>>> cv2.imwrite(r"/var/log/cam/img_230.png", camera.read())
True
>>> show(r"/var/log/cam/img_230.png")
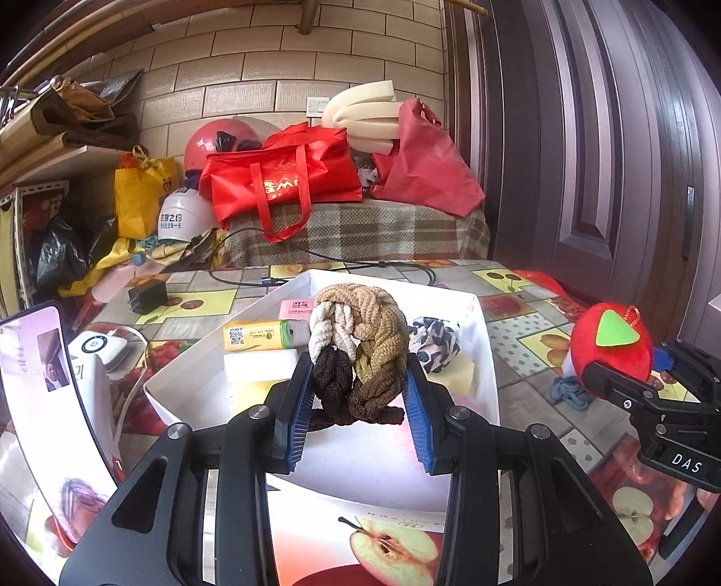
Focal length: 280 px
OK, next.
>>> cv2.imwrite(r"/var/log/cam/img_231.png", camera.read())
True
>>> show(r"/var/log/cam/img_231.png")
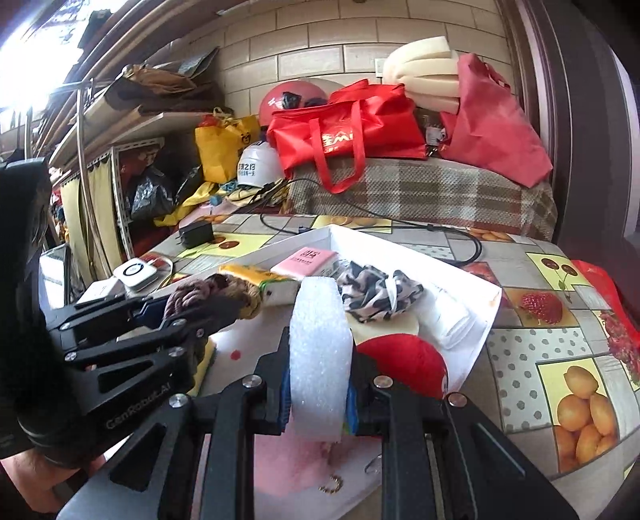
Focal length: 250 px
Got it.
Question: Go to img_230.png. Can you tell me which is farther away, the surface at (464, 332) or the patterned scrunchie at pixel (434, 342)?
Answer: The surface at (464, 332)

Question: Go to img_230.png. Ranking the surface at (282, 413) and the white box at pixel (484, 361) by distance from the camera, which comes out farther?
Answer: The white box at pixel (484, 361)

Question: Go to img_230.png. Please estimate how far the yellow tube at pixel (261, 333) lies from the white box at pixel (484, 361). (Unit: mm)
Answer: 203 millimetres

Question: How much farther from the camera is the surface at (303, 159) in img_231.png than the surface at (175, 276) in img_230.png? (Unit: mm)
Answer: 90 millimetres

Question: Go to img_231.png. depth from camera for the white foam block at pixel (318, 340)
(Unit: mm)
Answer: 86 millimetres

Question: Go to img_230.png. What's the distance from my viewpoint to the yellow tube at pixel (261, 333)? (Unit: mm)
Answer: 226 millimetres

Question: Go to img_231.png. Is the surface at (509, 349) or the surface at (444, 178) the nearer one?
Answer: The surface at (509, 349)

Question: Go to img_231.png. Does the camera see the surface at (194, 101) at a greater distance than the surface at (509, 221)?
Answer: Yes

